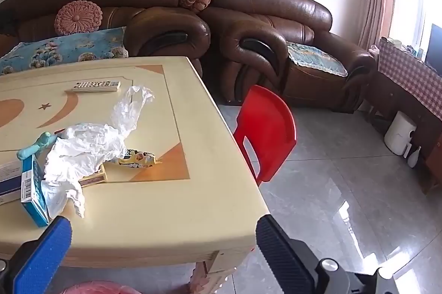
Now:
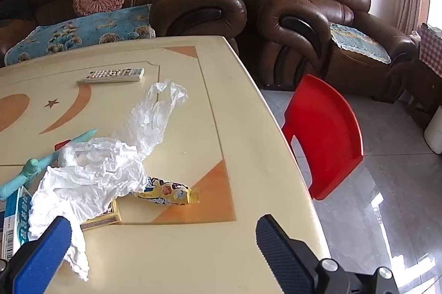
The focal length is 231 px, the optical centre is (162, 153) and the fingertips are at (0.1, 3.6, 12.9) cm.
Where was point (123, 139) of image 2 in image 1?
[109, 124]
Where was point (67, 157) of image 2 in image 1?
[69, 134]
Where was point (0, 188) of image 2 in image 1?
[21, 151]
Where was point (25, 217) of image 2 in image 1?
[37, 174]
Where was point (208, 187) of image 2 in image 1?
[169, 159]
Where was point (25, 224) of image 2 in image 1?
[38, 178]
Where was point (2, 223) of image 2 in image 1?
[17, 181]
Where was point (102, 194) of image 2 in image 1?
[94, 160]
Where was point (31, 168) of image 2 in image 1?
[44, 139]
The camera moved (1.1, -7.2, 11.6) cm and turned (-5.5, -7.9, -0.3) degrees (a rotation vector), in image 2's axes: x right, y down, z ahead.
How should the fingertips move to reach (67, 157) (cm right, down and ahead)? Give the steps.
Match in image 1: (69, 134)
Lens distortion: small
With the camera's turn undone = (69, 134) rotated by (5.5, 7.9, 0.3) degrees = (104, 112)
Parallax in y = 112 - 157 = -45 px
Pixels from centre = 112 - 153 = -41 px
Depth = (focal length * move down - pixels from centre * move ahead) / parallax = (231 * (-7.2) - (-41) * 11.6) / (-45) = (-1663.2 - (-475.6)) / (-45) = -1187.6 / (-45) = 26.4 cm
Right of the camera ≈ -11.5 cm
Down from the camera ≈ 0.5 cm
From the fingertips = (right, down, depth) - fingertips = (-11.5, 0.5, 26.4) - (0.1, 3.6, 12.9) = (-11.6, -3.1, 13.5) cm
Between the fingers? no
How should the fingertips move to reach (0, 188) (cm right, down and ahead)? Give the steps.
Match in image 1: (21, 151)
Lens distortion: too large to triangulate
Depth by eye ≈ 20.5 cm
Right of the camera ≈ -17.8 cm
Down from the camera ≈ 3.8 cm
From the fingertips = (right, down, depth) - fingertips = (-17.8, 3.8, 20.5) - (0.1, 3.6, 12.9) = (-17.9, 0.2, 7.6) cm
Between the fingers? no
